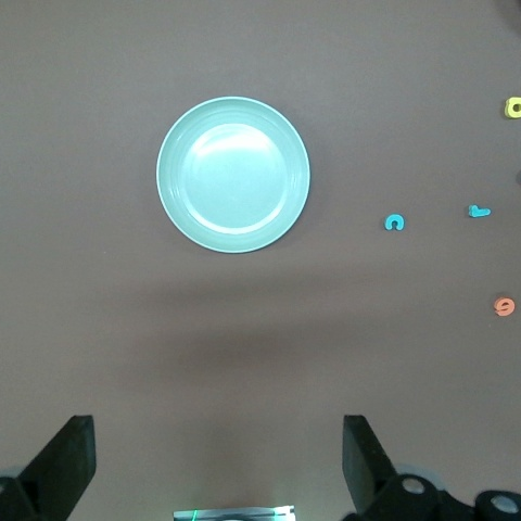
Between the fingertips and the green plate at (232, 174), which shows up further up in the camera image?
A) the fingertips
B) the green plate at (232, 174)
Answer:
B)
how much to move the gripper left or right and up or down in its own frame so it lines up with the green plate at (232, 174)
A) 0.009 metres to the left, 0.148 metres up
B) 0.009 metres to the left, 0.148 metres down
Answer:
A)
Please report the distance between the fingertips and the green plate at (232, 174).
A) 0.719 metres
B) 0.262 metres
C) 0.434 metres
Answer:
C)
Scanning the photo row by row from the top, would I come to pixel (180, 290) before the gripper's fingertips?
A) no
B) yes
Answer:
B)
